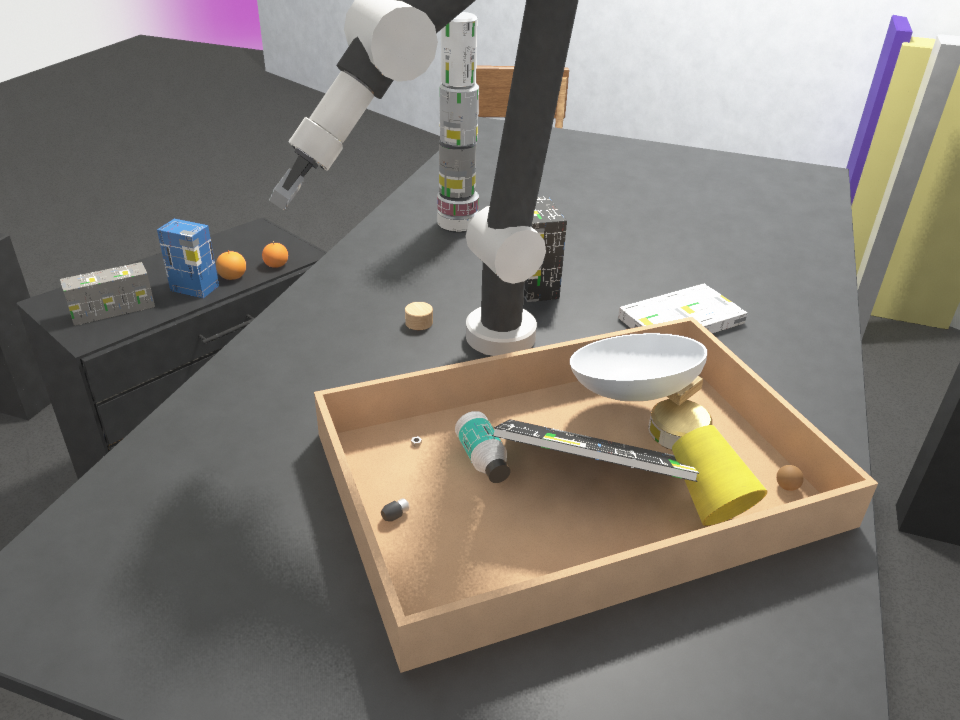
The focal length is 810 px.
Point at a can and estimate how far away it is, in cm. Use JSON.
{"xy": [459, 115], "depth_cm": 153.0}
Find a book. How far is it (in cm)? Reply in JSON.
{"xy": [594, 448], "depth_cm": 97.3}
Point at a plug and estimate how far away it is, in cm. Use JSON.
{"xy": [394, 509], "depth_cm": 99.4}
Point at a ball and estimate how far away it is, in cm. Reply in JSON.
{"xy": [790, 477], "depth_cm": 104.8}
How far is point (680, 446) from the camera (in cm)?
100.9
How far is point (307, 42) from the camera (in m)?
5.18
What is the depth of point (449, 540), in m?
0.98
